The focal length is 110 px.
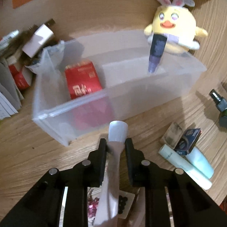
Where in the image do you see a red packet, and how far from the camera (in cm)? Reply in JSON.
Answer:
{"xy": [83, 81], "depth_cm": 17.8}

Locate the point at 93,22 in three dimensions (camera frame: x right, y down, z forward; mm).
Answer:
(-60, -259, 232)

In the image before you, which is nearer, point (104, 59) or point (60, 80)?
point (60, 80)

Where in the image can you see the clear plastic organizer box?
(84, 105)

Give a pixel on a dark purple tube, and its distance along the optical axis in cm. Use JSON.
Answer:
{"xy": [156, 53], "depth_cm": 17.3}

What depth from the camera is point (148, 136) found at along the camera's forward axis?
0.151 meters

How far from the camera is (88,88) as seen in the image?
17.7 cm

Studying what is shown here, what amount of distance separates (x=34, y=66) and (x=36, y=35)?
0.226 feet

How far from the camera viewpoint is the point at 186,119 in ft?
0.537

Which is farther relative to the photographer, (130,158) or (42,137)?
(42,137)

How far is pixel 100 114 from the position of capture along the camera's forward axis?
12.0 cm

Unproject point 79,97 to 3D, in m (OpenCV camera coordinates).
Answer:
(-0.055, -0.027, 0.173)

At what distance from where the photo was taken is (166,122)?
0.162 metres

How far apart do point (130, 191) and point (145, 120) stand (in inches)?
4.11

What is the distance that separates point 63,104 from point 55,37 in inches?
10.55

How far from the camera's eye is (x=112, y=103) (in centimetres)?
11.1

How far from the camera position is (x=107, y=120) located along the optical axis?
0.141m

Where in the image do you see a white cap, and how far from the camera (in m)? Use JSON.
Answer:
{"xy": [117, 131], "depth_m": 0.119}

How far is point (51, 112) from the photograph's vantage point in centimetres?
8.1

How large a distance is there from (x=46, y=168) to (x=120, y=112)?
130mm

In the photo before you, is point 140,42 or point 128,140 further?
point 140,42
